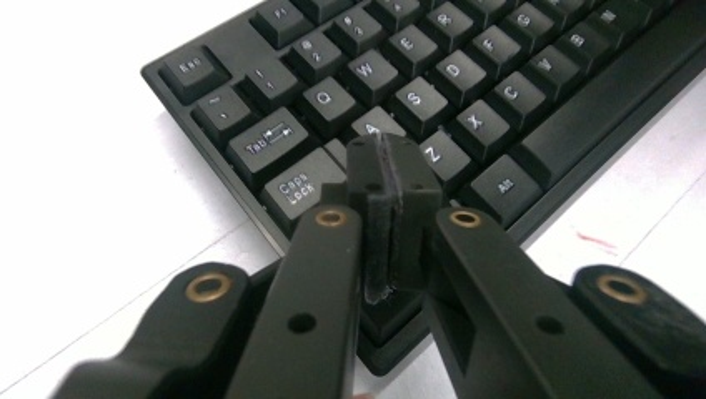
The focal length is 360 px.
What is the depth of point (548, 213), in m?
0.111
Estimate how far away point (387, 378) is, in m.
0.102
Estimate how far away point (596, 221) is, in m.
0.124
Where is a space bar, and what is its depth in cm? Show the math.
Pixel: (570, 133)
Endpoints: (603, 73), (634, 106)
Apparent span = sqrt((634 - 603)^2 + (106 - 73)^2) = 45 px
Physical span: about 1.5 cm
Depth = focal length * physical span / apparent span = 360 * 1.5 / 45 = 12.0 cm
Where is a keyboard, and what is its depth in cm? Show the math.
Pixel: (520, 85)
Endpoints: (182, 127), (640, 127)
Apparent span = 640 - 182 = 458 px
Physical span: about 15.6 cm
Depth = focal length * physical span / apparent span = 360 * 15.6 / 458 = 12.3 cm
